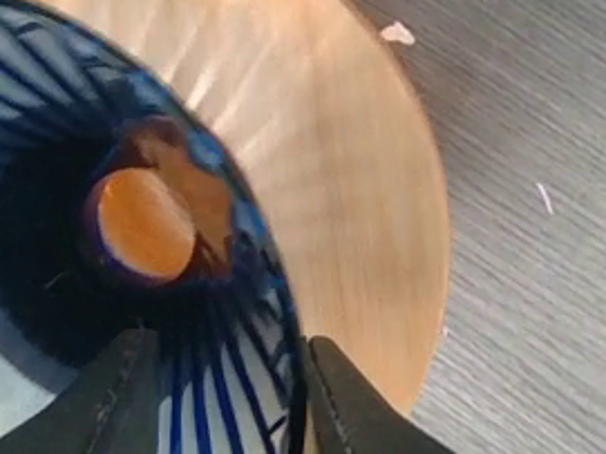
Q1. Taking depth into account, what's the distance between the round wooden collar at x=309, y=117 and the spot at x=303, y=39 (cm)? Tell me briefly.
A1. From the round wooden collar at x=309, y=117 to the spot at x=303, y=39 it is 1.2 cm.

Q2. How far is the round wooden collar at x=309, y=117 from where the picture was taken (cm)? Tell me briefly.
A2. The distance from the camera to the round wooden collar at x=309, y=117 is 15.5 cm.

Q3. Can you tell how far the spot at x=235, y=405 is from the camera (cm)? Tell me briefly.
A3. Along the camera's viewing axis, the spot at x=235, y=405 is 14.8 cm out.

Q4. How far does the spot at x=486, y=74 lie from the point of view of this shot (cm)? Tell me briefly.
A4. The distance from the camera to the spot at x=486, y=74 is 28.5 cm.

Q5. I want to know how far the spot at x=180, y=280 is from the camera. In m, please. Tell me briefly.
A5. Relative to the camera, the spot at x=180, y=280 sits at a depth of 0.173 m.

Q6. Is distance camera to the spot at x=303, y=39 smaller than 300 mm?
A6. Yep

